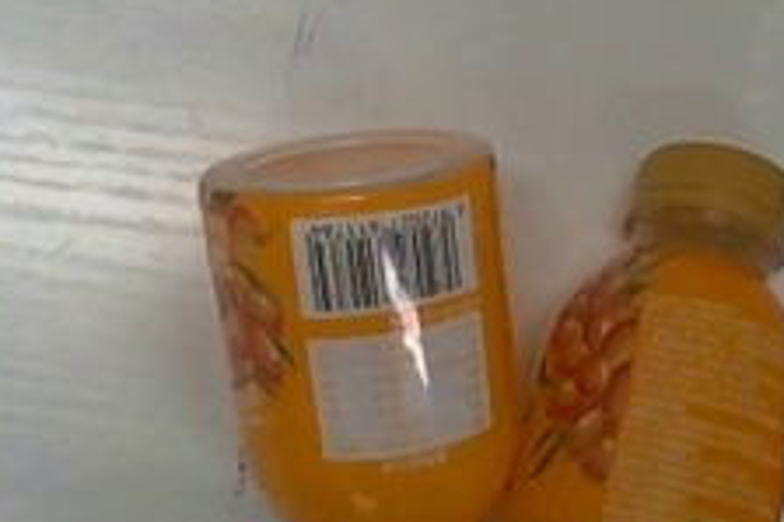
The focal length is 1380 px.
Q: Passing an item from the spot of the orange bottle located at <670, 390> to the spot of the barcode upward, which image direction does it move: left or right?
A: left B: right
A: A
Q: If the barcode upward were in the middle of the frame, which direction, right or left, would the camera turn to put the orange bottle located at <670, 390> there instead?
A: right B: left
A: A
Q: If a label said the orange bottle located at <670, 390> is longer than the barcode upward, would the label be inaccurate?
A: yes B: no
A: B
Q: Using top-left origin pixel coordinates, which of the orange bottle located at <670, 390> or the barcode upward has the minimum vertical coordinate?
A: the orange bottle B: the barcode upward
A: B
